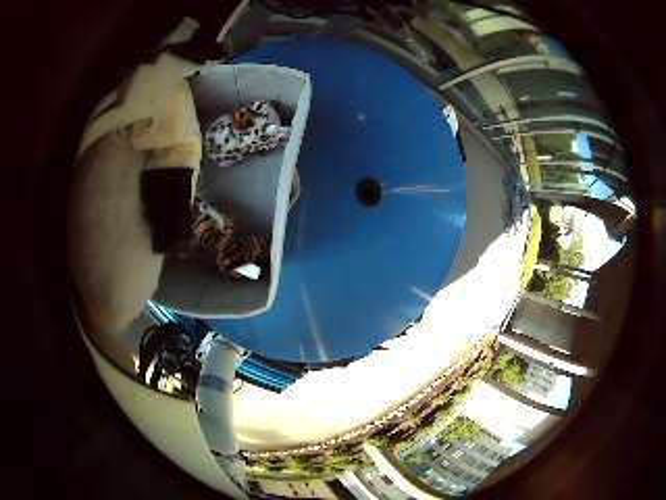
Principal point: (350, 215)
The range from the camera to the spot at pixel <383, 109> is 378 millimeters.
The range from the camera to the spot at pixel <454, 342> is 2875 millimeters.
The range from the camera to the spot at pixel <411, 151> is 435 millimeters.
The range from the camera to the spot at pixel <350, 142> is 356 millimeters.
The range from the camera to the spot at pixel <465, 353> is 3309 millimeters.
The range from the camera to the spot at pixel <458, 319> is 2625 millimeters.
